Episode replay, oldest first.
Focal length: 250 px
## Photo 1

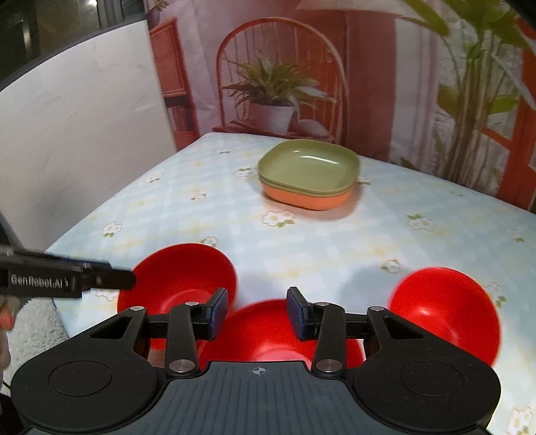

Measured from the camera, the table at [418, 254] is 259 mm away.
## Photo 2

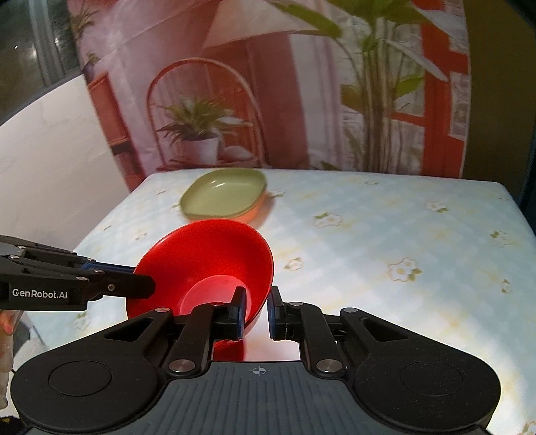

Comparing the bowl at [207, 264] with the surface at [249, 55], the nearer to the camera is the bowl at [207, 264].
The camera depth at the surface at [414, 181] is 421 mm.
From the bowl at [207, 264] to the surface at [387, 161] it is 489 mm.
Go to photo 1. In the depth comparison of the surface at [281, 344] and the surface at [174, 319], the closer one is the surface at [174, 319].
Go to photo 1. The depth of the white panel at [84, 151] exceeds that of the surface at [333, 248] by 544 mm.
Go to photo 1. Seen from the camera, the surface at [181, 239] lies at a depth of 333 mm.
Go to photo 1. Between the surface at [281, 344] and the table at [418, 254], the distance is 200 mm.
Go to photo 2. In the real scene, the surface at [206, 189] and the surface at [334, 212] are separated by 246 mm, point to point.
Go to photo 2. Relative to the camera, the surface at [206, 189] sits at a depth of 481 mm.
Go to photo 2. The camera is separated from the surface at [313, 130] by 545 mm.
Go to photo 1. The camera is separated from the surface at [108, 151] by 918 mm.
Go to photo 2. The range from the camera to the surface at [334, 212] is 393 mm.
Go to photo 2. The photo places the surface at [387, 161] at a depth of 501 mm.
